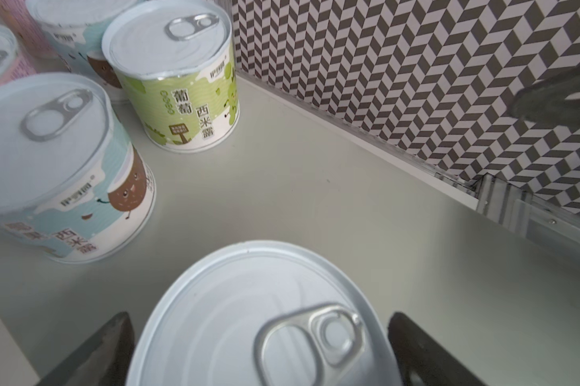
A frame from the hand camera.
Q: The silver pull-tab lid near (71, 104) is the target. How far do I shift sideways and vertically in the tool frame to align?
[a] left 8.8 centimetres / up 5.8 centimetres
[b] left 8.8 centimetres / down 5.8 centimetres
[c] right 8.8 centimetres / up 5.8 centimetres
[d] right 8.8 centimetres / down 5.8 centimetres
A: [a] left 8.8 centimetres / up 5.8 centimetres
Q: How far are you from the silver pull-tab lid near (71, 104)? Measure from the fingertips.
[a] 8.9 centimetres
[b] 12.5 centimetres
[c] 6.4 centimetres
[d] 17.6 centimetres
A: [b] 12.5 centimetres
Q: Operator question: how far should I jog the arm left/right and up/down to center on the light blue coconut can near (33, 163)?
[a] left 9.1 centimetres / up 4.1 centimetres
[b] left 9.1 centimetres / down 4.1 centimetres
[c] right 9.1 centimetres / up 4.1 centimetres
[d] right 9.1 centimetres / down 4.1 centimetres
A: [a] left 9.1 centimetres / up 4.1 centimetres
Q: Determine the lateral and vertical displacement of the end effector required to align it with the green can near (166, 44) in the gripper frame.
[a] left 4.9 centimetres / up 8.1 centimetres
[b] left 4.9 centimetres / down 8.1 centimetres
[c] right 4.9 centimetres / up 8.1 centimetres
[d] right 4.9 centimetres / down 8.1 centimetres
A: [a] left 4.9 centimetres / up 8.1 centimetres
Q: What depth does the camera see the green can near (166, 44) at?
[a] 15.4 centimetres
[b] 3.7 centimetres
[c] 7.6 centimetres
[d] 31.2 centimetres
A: [a] 15.4 centimetres
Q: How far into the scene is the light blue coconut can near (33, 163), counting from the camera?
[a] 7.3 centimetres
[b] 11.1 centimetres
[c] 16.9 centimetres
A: [b] 11.1 centimetres
